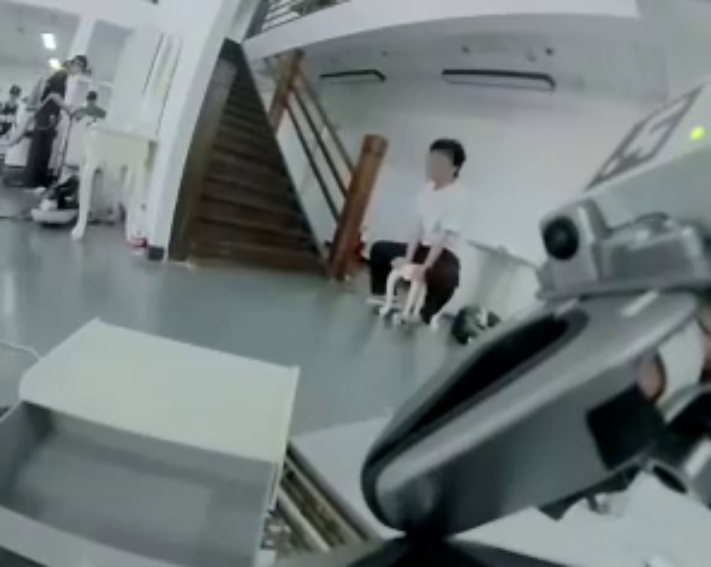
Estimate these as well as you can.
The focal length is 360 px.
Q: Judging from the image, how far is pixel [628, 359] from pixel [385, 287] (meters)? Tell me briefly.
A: About 2.71 m, straight-line.
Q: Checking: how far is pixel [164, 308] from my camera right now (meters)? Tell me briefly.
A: Roughly 1.68 m from the viewpoint.
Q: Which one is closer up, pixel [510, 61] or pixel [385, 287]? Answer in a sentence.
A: Pretty sure it's pixel [385, 287].
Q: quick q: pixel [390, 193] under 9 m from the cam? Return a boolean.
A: True
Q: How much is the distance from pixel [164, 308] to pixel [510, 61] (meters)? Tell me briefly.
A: Roughly 3.79 m.
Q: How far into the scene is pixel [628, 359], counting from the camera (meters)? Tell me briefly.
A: Depth: 0.07 m.
